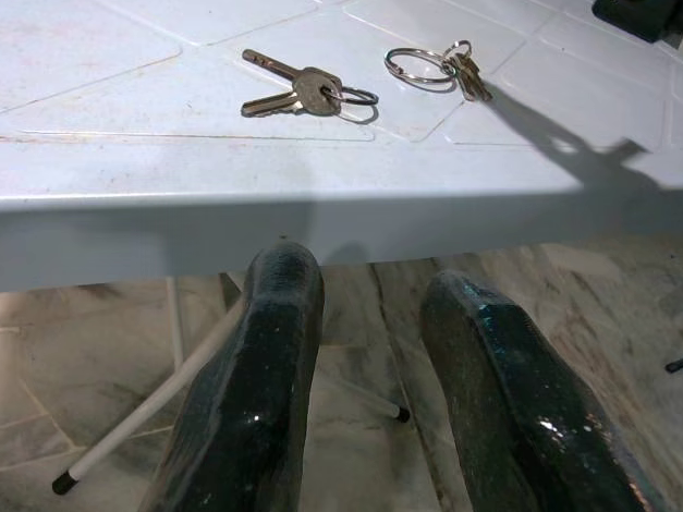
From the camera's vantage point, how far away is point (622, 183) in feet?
0.709

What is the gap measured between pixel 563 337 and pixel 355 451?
62.2 centimetres

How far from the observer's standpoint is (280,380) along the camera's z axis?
5.9cm

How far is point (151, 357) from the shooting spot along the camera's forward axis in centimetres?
84.1

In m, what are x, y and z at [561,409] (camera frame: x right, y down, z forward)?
(0.029, 0.020, 0.058)

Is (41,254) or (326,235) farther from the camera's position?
(326,235)

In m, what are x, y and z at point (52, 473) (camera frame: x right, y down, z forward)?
(-0.469, 0.354, 0.714)

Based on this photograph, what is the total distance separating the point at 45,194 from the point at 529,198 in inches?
7.18

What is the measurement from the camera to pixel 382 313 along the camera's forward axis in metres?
1.017

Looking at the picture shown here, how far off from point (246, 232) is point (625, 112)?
0.265 m

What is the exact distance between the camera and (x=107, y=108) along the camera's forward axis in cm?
16.2

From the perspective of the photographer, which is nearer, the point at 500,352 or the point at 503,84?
the point at 500,352

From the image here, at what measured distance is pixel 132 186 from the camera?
0.453 feet

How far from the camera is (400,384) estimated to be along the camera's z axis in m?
0.923

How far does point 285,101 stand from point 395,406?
2.555 feet

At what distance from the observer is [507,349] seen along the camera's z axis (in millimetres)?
66

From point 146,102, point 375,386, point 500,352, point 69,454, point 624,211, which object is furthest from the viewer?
point 375,386

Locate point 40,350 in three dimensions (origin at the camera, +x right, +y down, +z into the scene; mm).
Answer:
(-561, 176, 820)

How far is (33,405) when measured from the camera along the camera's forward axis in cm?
76.9

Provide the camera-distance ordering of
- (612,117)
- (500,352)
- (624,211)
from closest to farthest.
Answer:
(500,352) → (624,211) → (612,117)

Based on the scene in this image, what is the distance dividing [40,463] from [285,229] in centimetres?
81.1

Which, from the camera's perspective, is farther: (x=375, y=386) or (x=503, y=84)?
(x=375, y=386)
